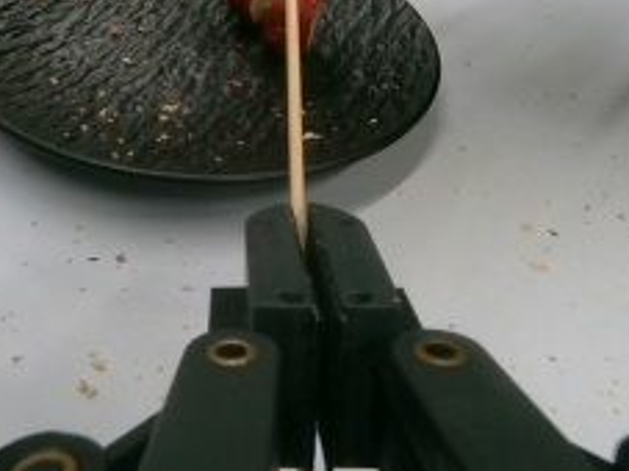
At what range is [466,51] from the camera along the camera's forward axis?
12.54 inches

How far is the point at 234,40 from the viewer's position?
272mm

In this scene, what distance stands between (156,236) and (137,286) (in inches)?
0.85

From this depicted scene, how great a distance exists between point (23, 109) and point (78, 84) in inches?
1.28

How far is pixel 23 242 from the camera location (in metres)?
0.184

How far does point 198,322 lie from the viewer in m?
0.177

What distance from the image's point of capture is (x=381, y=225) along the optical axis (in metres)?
0.220

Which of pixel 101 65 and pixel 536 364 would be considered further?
pixel 101 65

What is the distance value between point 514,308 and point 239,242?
0.092 m

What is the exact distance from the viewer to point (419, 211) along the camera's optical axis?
0.748ft

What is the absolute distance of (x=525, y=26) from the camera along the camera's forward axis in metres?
0.349

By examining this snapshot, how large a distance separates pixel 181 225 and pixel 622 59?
0.864 feet

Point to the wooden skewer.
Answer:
[289,56]

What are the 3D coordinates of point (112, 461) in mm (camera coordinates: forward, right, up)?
(60, -21, -23)

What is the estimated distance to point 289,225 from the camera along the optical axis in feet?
0.332

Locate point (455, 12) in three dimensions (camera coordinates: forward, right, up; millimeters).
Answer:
(346, 78, 125)

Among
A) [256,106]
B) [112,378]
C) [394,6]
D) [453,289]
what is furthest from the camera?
[394,6]

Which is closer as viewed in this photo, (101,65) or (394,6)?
(101,65)
